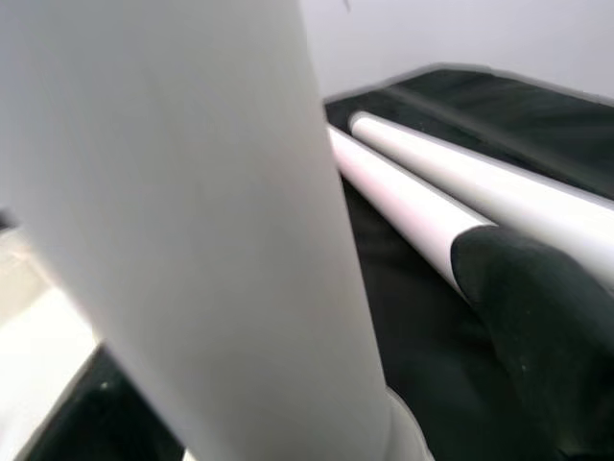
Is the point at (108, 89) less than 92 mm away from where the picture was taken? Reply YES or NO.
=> YES
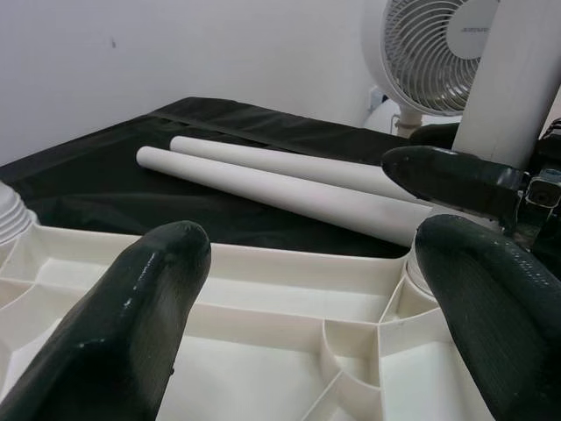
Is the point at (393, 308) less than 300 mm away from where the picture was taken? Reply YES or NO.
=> YES
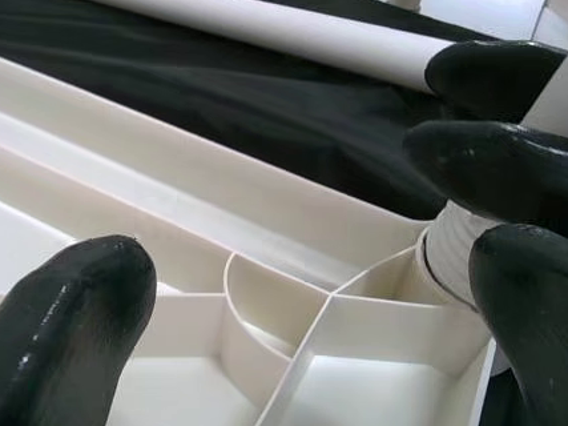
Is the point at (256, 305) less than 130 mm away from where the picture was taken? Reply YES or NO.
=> NO
